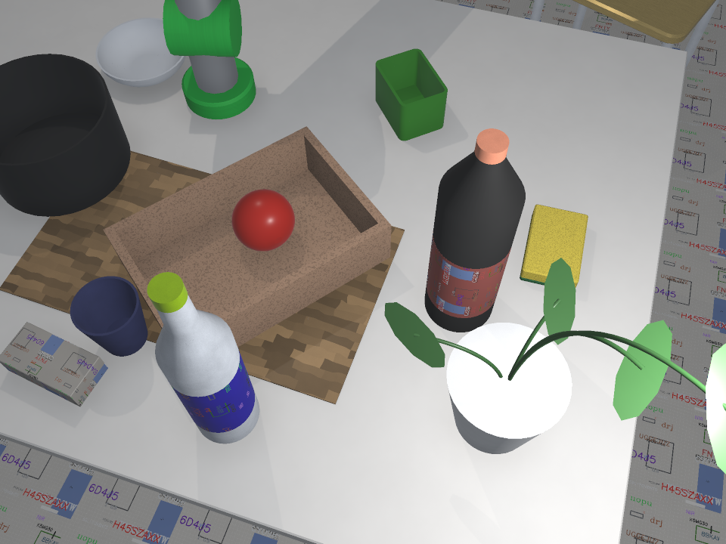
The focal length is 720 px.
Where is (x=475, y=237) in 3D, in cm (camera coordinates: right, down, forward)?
(11.3, -3.5, 72.4)

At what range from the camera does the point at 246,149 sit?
3.500 ft

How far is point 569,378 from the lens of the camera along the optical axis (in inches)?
29.54

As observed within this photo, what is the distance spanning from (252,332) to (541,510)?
1.299ft

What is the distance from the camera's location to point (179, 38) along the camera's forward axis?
97.9 cm

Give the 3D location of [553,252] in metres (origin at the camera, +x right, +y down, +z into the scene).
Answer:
(0.247, -0.025, 0.937)

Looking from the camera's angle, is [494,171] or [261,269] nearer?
[494,171]

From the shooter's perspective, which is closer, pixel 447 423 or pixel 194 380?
pixel 194 380

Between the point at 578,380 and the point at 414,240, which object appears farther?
the point at 414,240

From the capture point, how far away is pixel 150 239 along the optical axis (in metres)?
0.949

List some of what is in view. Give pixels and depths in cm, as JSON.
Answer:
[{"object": "sponge", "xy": [553, 242], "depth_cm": 94.5}, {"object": "box", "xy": [53, 363], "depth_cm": 85.5}]

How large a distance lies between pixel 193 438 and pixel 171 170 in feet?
1.330

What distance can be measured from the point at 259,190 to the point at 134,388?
0.290 meters

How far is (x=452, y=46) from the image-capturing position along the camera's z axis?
117.3 cm

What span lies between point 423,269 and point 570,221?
207 mm

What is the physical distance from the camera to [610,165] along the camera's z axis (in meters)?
1.043

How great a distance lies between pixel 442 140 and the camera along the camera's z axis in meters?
1.070

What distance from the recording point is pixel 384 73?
1.079 metres
